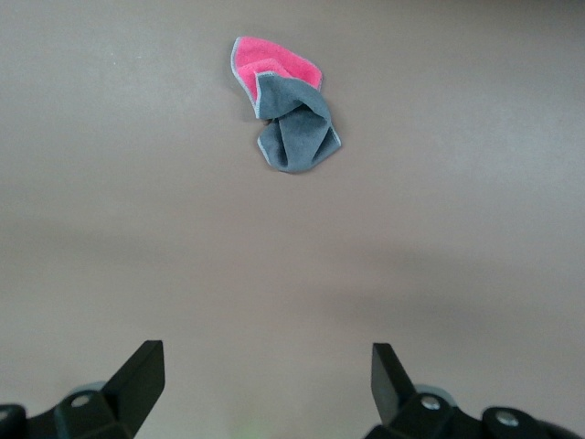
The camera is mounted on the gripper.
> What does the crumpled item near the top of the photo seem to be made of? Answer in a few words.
Soft fabric, perhaps microfiber
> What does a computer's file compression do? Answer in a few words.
Makes files take less space
> Point (x=33, y=219) — depth?
0.571 m.
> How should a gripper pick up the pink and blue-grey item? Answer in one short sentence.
Pinch a raised fold and lift it gently.
> Let me know the depth of the towel at (x=294, y=132).
0.509 m.
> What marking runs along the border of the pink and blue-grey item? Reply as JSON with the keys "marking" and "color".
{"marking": "thin edge trim", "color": "light blue"}
